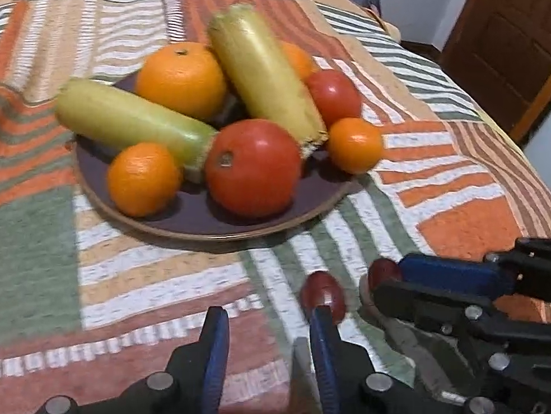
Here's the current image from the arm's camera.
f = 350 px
> Drawing a vertical divider line midway between the red tomato at (253, 164) and the small orange at (144, 176), which side of it is the red tomato at (253, 164) on, right or left? Answer in JSON.
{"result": "right"}
> If the robot kept only the left half of the image, would the small orange at (144, 176) still be visible? Answer in JSON.
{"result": "yes"}
